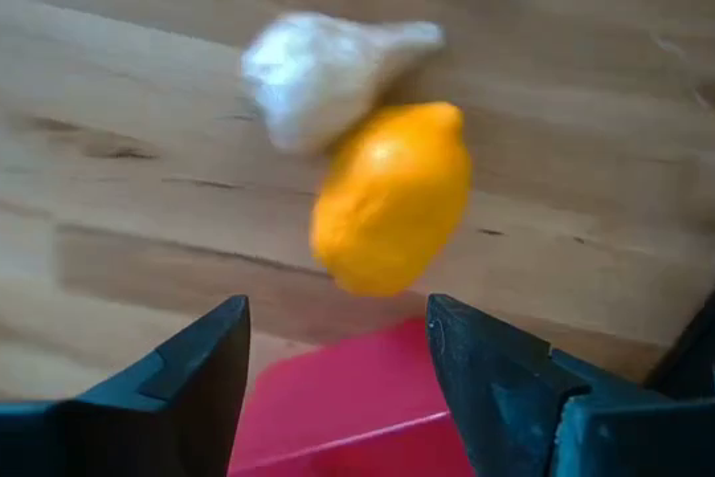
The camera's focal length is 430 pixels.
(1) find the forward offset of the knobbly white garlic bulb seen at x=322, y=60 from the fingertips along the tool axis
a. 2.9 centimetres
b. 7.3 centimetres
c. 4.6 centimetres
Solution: c.
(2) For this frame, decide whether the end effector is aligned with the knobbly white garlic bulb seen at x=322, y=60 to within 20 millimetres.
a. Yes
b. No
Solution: b.
